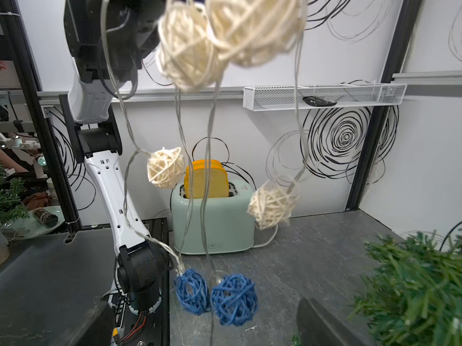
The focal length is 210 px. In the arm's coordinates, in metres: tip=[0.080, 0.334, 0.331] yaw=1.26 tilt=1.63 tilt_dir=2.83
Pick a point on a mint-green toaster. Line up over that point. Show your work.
Mint-green toaster: pixel (228, 221)
Spot straight below the gripper: below the picture
Gap right in the picture ≈ 0.053 m
Gap up in the picture ≈ 0.395 m
Picture right, in the arm's axes = (cos(yaw), sin(yaw)) = (cos(1.26), sin(1.26)) = (0.306, 0.952)
Picture up, in the arm's axes = (-sin(yaw), cos(yaw)) = (-0.952, 0.306)
Move = gap right × picture right + gap up × picture up = 0.053 × (0.306, 0.952) + 0.395 × (-0.952, 0.306) = (-0.360, 0.171) m
Target = tip + move = (0.080, 0.334) + (-0.360, 0.171) = (-0.280, 0.505) m
Distance to move = √((-0.360)² + 0.171²) = 0.399 m
Lined up before the move (within 0.02 m)? 0.399 ≥ 0.02, so no
